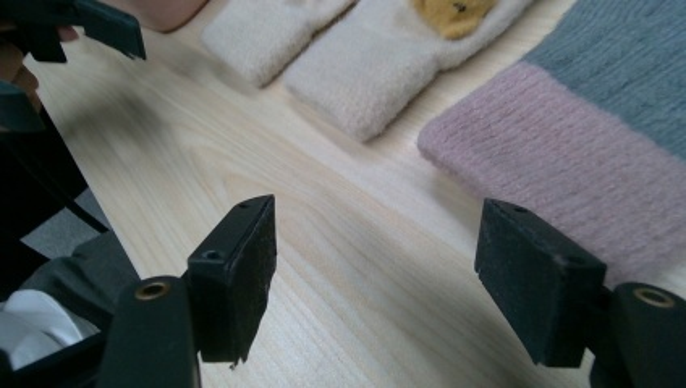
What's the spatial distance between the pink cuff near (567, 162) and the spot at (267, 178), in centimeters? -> Roughly 13.0 cm.
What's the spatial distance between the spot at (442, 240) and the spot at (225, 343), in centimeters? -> Roughly 8.8 cm.
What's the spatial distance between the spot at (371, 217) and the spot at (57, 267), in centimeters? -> Roughly 36.9 cm.
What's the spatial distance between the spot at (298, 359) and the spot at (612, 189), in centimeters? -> Roughly 11.8 cm.
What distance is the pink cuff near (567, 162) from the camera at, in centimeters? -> 10.9 cm or so.
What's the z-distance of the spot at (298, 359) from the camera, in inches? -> The camera is 5.2 in from the spot at (298, 359).
